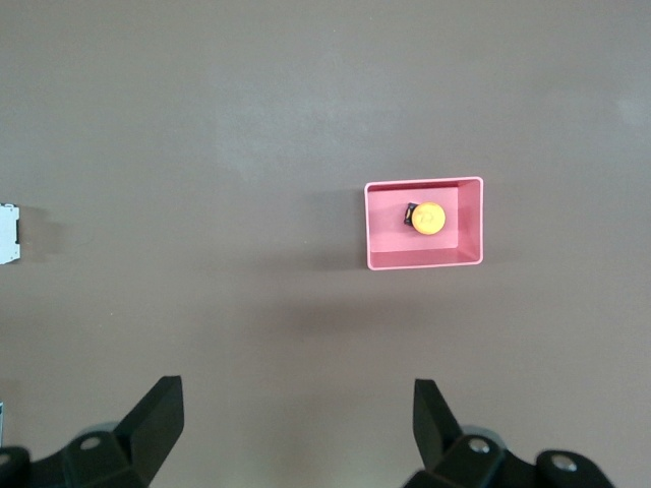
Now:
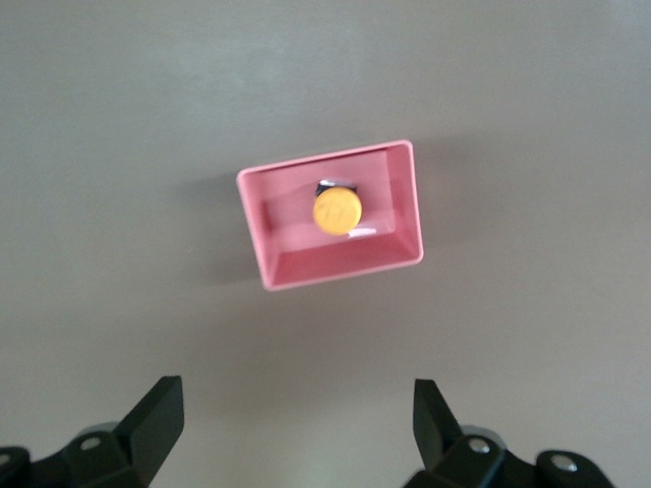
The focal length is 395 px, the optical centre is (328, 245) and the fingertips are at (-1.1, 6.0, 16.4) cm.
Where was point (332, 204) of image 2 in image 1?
[426, 212]
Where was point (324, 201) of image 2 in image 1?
[421, 210]
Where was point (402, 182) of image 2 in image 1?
[470, 208]
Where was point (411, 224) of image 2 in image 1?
[475, 237]
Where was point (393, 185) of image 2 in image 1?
[460, 212]
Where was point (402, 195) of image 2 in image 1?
[469, 218]
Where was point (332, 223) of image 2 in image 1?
[424, 225]
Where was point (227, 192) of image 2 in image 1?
[341, 203]
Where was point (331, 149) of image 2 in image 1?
[425, 177]
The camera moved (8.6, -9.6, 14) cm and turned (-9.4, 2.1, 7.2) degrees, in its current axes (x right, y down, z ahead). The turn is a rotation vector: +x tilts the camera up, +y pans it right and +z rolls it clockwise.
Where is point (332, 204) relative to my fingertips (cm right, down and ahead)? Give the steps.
Same point in image 1: (426, 212)
Lens distortion: small
Corrected for the turn = (426, 212) rotated by (9.4, -2.1, -7.2) degrees = (404, 134)
Shift in x = 404 - 332 = 72 px
Pixels from centre = 404 - 328 = 76 px
Depth = (focal length · move right - pixels from centre · move ahead) / shift = (395 · 8.6 - 76 · 14) / 72 = (3397 - 1064) / 72 = 2333 / 72 = 32.4 cm
Right of the camera = (x - centre x) · depth / focal length = (332 - 328) · 32.4 / 395 = 0.3 cm
Down from the camera = (y - centre y) · depth / focal length = (204 - 245) · 32.4 / 395 = -3.4 cm
From the fingertips = (right, down, depth) - fingertips = (0.3, -3.4, 32.4) - (-1.1, 6.0, 16.4) = (1.4, -9.4, 16.0) cm
Between the fingers? no
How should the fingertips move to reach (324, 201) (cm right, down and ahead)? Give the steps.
Same point in image 1: (421, 210)
Lens distortion: small
Corrected for the turn = (421, 210) rotated by (9.4, -2.1, -7.2) degrees = (399, 133)
Shift in x = 399 - 324 = 75 px
Pixels from centre = 399 - 328 = 71 px
Depth = (focal length · move right - pixels from centre · move ahead) / shift = (395 · 8.6 - 71 · 14) / 75 = (3397 - 994) / 75 = 2403 / 75 = 32.0 cm
Right of the camera = (x - centre x) · depth / focal length = (324 - 328) · 32.0 / 395 = -0.3 cm
Down from the camera = (y - centre y) · depth / focal length = (201 - 245) · 32.0 / 395 = -3.6 cm
From the fingertips = (right, down, depth) - fingertips = (-0.3, -3.6, 32.0) - (-1.1, 6.0, 16.4) = (0.8, -9.6, 15.6) cm
Between the fingers? no
